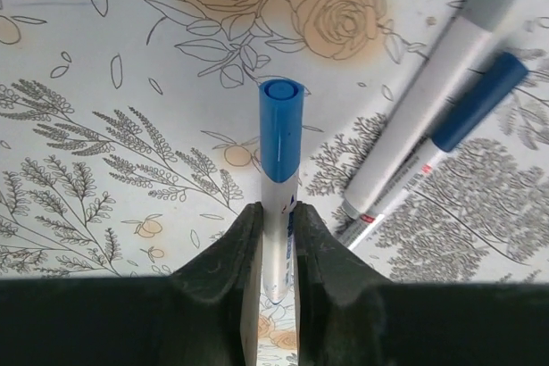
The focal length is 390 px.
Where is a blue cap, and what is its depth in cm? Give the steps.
Pixel: (508, 70)
Edges: (467, 92), (488, 113)
Size in the image = sqrt((488 - 467)^2 + (113 - 92)^2) = 30 px
True size ≈ 1.1 cm
Distance = focal length * true size / size in the image = 390 * 1.1 / 30 = 14.3 cm
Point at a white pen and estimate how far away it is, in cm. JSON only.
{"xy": [466, 39], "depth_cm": 12.5}
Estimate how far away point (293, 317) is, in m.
0.247
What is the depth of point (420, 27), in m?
0.131
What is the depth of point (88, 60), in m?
0.130
